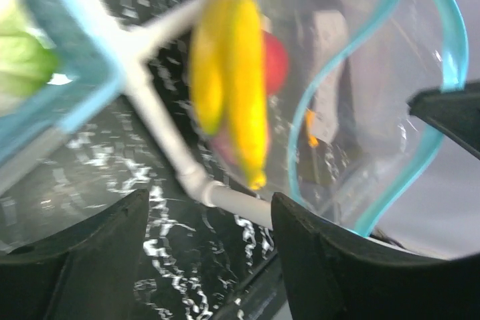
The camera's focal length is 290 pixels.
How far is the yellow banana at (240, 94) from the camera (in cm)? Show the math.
True size ≈ 3.5 cm
Opposite edges: (225, 95), (265, 93)
Size in pixels = sqrt((265 - 225)^2 + (95 - 93)^2) = 40 px
Depth = focal length * true size / size in pixels = 290 * 3.5 / 40 = 25.4 cm
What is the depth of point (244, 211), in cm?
30.8
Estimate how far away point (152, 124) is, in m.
0.32
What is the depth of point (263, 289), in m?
0.55
